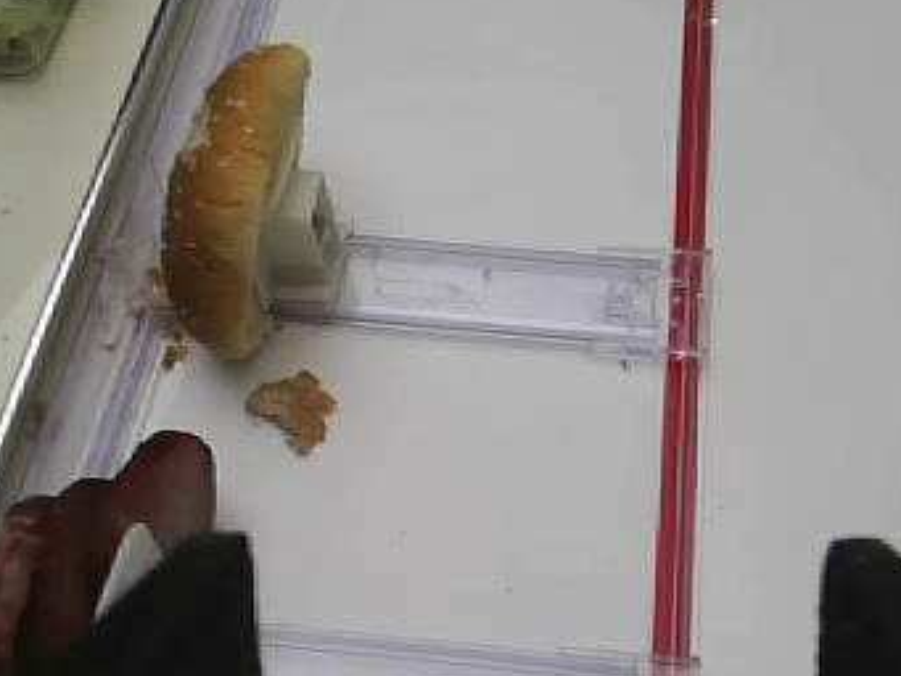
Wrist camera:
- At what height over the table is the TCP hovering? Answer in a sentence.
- I'd estimate 0.217 m.
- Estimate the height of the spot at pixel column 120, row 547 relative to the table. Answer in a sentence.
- Its height is 0.063 m.
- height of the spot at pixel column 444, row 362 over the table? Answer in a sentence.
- It's 0.000 m up.
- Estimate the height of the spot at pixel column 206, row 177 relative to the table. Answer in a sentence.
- It's 0.074 m up.
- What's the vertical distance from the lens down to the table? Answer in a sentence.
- The camera is at 0.334 m.
